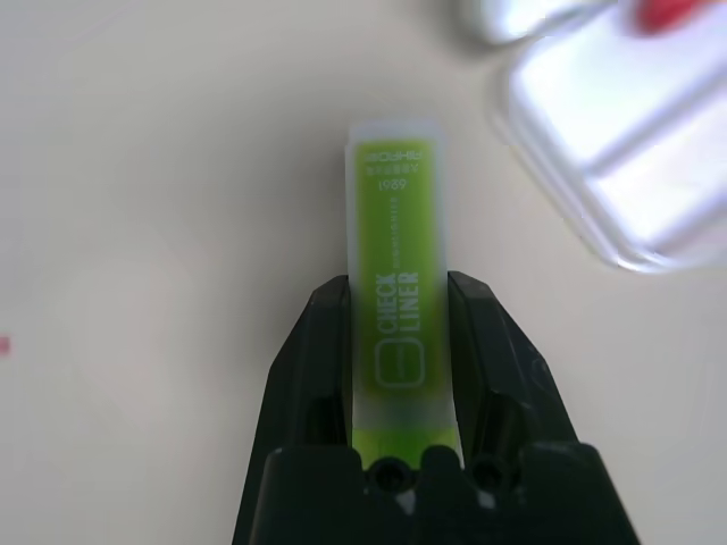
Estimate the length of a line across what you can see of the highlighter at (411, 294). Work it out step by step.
Physical size ≈ 2.4 cm
Opposite edges: (352, 298), (447, 292)
Size in the image = sqrt((447 - 352)^2 + (298 - 292)^2) = 95 px
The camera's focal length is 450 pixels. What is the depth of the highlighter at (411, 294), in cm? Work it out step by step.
Distance from the camera = focal length * physical size / size in the image = 450 * 2.4 / 95 = 11.4 cm
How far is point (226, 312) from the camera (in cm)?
15.9
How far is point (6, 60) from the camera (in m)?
0.164
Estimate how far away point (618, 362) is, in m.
0.157
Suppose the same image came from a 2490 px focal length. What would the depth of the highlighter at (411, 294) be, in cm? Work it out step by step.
Distance from the camera = focal length * physical size / size in the image = 2490 * 2.4 / 95 = 62.9 cm
